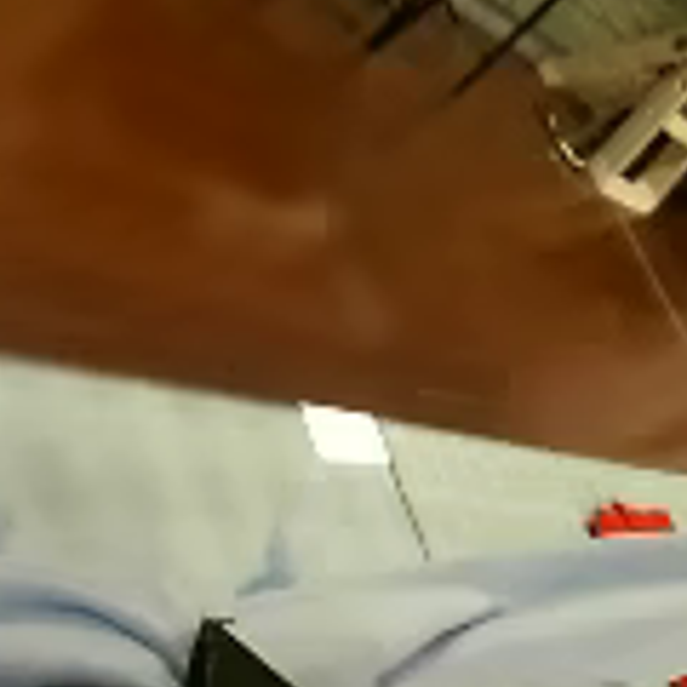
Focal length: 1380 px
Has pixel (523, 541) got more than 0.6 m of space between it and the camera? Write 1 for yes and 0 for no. 1
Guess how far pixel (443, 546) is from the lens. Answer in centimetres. Close to 107.8 cm.
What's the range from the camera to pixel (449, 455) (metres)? Depth: 1.165 m.
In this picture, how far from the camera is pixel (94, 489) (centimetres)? It's roughly 77.8 cm from the lens.
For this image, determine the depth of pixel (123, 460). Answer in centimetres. It's about 81.2 cm away.
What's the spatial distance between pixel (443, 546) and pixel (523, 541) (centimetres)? I'd say 14.1 cm.
